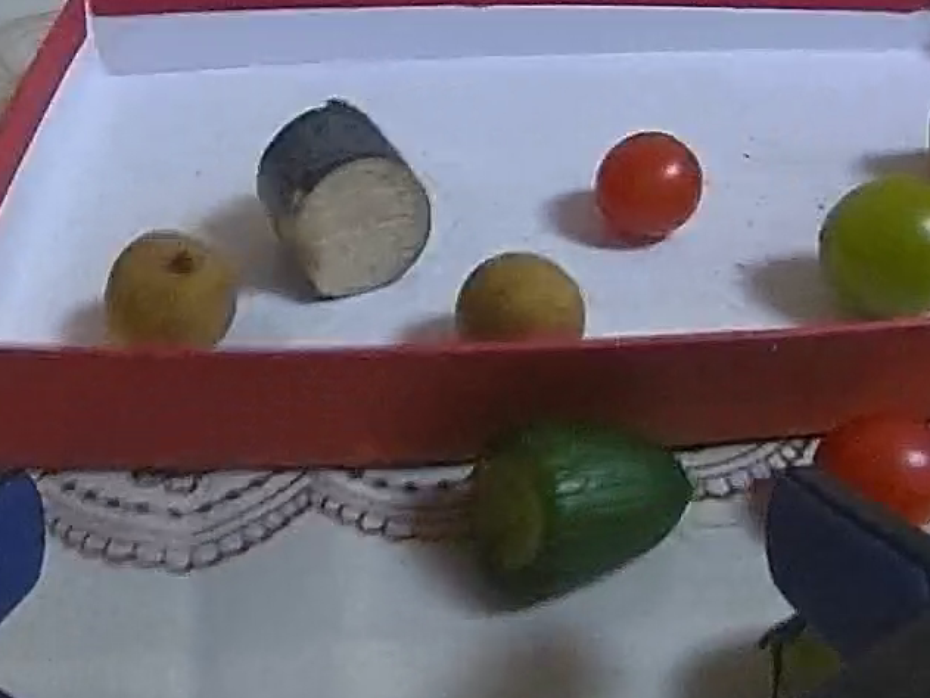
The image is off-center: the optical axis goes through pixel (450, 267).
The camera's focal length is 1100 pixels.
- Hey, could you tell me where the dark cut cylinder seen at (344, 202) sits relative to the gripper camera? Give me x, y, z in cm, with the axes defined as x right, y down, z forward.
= (-1.5, -0.1, 23.6)
